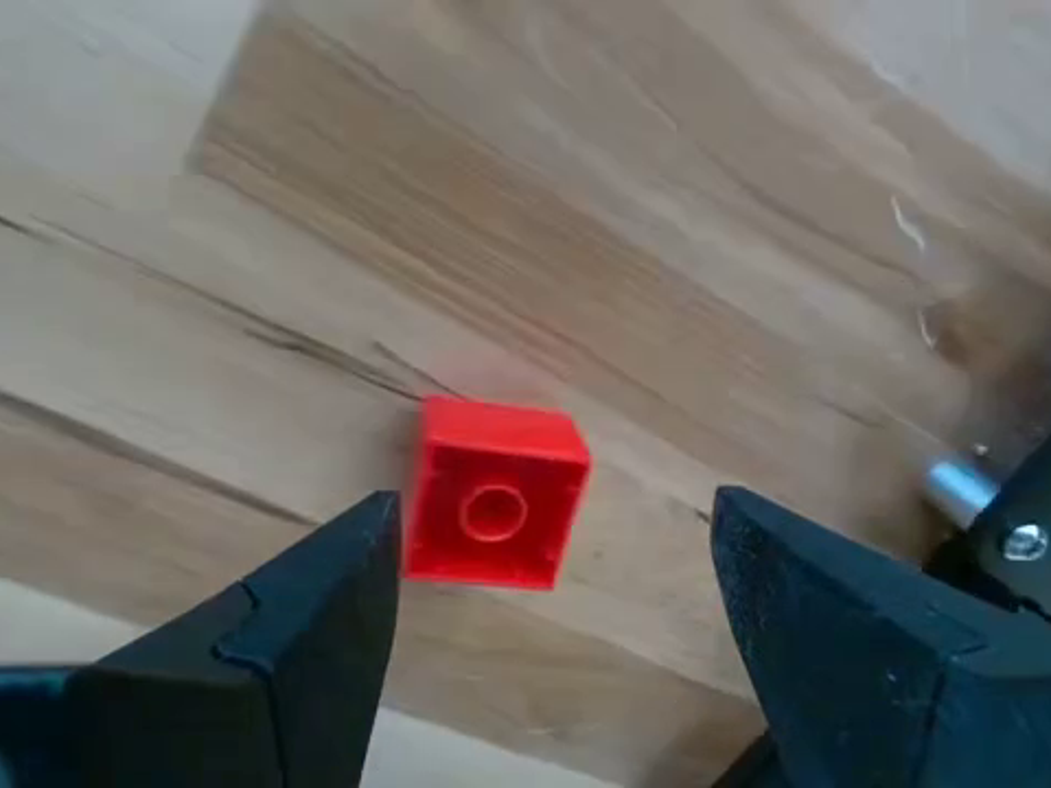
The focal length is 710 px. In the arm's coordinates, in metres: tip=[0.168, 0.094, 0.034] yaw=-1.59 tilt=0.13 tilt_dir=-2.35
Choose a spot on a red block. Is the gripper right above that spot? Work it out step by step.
Red block: pixel (506, 458)
Spot straight below the gripper: (536, 423)
Error right in the image ≈ -0.006 m
Error up in the image ≈ -0.004 m
Image right, in the arm's axes = (cos(yaw), sin(yaw)) = (cos(-1.59), sin(-1.59)) = (-0.019, -1.000)
Image up, in the arm's axes = (-sin(yaw), cos(yaw)) = (1.000, -0.019)
Move = error right × image right + error up × image up = -0.006 × (-0.019, -1.000) + (-0.004) × (1.000, -0.019) = (-0.004, 0.006) m
Target = tip + move = (0.168, 0.094) + (-0.004, 0.006) = (0.164, 0.100) m
Distance to move = √((-0.004)² + 0.006²) = 0.007 m
Lined up (within 0.02 m)? 0.007 < 0.02, so yes
